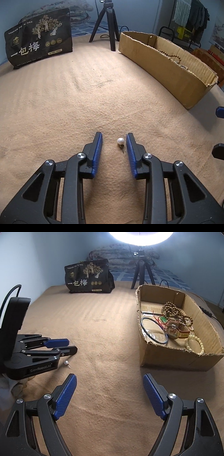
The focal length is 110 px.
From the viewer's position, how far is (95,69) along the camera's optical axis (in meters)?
0.213

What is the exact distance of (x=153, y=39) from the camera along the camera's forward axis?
0.294 metres

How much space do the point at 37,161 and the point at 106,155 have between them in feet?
0.295

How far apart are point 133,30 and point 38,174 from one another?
82.92 inches

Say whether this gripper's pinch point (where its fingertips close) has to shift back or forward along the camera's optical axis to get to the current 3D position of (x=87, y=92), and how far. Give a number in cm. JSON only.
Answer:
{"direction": "forward", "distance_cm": 3.9}

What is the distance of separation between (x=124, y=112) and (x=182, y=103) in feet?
0.385

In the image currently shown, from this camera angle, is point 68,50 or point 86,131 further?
point 68,50

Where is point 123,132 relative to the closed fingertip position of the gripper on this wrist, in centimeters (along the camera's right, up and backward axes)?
(1.3, 0.5, -0.2)

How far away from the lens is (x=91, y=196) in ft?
0.278

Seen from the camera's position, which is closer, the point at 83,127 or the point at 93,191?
the point at 93,191

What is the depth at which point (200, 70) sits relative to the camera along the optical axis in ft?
0.691

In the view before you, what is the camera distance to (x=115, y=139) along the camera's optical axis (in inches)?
5.01

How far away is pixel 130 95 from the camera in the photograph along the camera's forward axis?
173 mm

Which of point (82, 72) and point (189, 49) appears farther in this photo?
point (189, 49)

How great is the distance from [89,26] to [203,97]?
3.093 feet

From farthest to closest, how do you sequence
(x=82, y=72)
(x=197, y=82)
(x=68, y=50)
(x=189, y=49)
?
(x=189, y=49) → (x=68, y=50) → (x=82, y=72) → (x=197, y=82)

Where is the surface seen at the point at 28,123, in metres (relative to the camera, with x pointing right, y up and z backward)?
(-0.129, -0.019, -0.126)

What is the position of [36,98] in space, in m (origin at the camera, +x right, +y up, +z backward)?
(-0.137, 0.024, -0.156)

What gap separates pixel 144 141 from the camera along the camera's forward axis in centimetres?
12.7

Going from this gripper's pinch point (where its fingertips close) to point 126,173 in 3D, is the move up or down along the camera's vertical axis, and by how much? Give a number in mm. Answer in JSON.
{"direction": "down", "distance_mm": 38}

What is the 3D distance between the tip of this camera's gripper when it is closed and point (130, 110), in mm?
48

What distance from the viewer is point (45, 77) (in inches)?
7.55

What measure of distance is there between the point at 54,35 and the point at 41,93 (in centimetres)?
20.3

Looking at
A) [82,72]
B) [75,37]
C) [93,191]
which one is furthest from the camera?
[75,37]

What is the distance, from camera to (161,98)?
176 millimetres

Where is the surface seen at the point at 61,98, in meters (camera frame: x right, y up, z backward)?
(-0.083, 0.021, -0.159)

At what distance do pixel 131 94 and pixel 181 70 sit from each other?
9.7 centimetres
